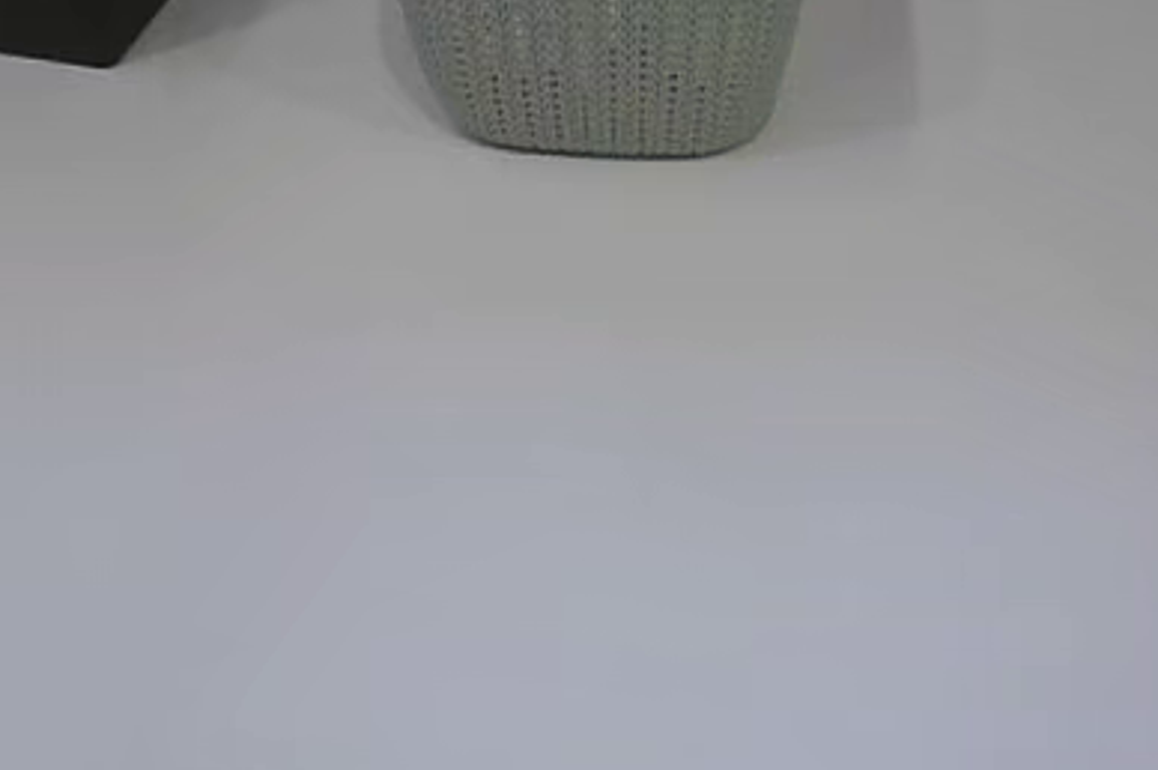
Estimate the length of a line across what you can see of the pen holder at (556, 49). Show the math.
Actual size ≈ 13.0 cm
Edge pixels: (419, 52), (789, 52)
Size in pixels = 789 - 419 = 370 px
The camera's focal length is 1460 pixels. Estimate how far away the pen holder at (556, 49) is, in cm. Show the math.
Distance from the camera = focal length · actual size / size in pixels = 1460 · 13.0 / 370 = 51.3 cm
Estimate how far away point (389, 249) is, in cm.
50.8
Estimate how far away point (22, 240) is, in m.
0.498
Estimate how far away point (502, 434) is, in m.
0.456
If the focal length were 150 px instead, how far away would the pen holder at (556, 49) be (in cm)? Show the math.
Distance from the camera = focal length · actual size / size in pixels = 150 · 13.0 / 370 = 5.3 cm
